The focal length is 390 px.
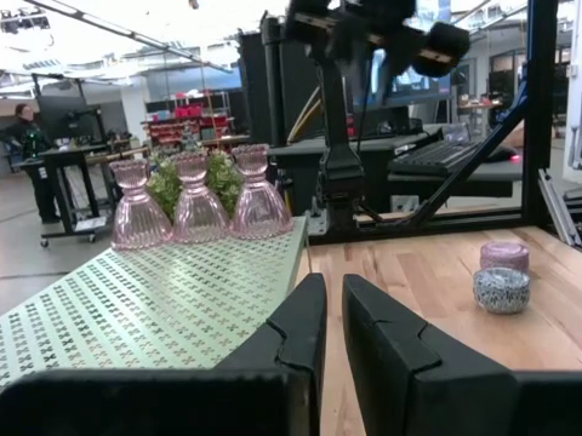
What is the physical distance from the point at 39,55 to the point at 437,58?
499.8 cm

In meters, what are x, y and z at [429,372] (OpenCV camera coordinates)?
(0.020, 0.023, 0.057)

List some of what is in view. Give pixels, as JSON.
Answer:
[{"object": "table", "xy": [334, 304]}]

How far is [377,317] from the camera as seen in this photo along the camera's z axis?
0.08 m

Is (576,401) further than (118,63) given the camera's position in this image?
No

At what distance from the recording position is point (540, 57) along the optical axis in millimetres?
638

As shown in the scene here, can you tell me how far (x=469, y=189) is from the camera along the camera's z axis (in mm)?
833

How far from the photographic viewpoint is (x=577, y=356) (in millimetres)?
371

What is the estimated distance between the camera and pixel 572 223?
632 millimetres

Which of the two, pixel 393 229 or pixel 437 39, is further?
pixel 393 229

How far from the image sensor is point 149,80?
14.357ft

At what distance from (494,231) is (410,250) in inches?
6.66

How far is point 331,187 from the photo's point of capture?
73.0 cm

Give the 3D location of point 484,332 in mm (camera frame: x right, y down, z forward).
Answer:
(213, 126, 425)

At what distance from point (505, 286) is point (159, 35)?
15.122ft

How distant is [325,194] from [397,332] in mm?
662

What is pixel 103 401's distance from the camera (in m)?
0.04

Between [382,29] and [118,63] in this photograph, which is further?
[118,63]
